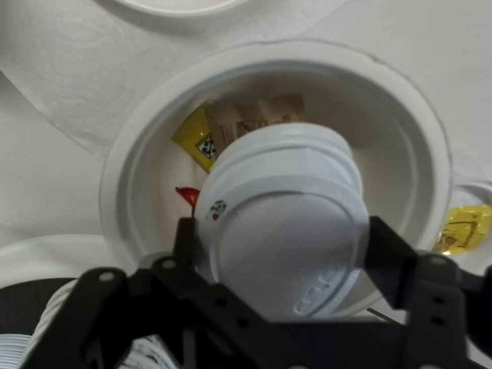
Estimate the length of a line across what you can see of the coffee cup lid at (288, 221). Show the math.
Actual span ≈ 6.7 cm
Endpoints: (197, 227), (368, 216)
Span in pixels = √((368 − 197)² + (227 − 216)²) = 171 px
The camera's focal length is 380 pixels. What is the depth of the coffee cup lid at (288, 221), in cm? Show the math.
Depth = focal length × actual span ÷ span in pixels = 380 × 6.7 ÷ 171 = 14.9 cm
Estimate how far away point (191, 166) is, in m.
0.21
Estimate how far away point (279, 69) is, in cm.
14.4
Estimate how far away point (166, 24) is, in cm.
17.2
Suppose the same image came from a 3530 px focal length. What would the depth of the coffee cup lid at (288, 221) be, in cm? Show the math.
Depth = focal length × actual span ÷ span in pixels = 3530 × 6.7 ÷ 171 = 138.3 cm
